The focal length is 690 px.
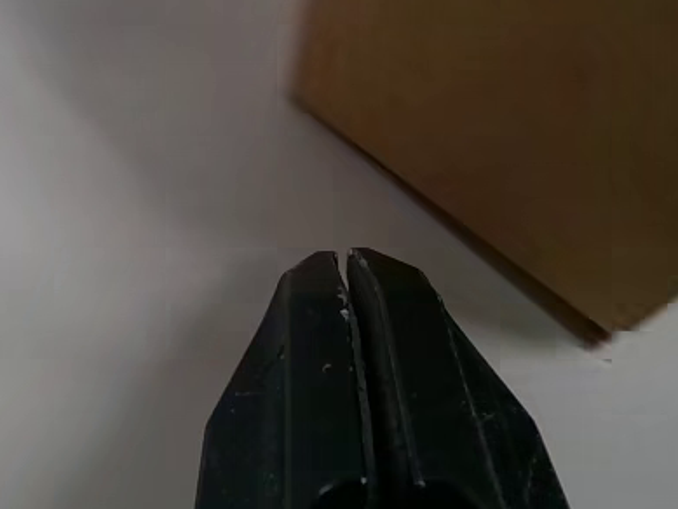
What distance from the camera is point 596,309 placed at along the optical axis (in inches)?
3.77

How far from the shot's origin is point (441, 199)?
0.328 ft

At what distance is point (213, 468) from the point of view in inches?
2.40

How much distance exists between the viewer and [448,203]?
0.10 m

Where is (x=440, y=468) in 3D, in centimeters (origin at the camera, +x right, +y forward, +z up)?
(0.8, 5.9, -1.8)

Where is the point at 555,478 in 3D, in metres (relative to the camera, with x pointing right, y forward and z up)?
(0.019, 0.063, -0.020)

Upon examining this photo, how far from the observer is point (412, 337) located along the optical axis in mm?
70

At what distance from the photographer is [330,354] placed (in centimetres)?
6.8

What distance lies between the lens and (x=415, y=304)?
75mm

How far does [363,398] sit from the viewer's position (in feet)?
0.21

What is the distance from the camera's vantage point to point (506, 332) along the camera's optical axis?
0.11 meters
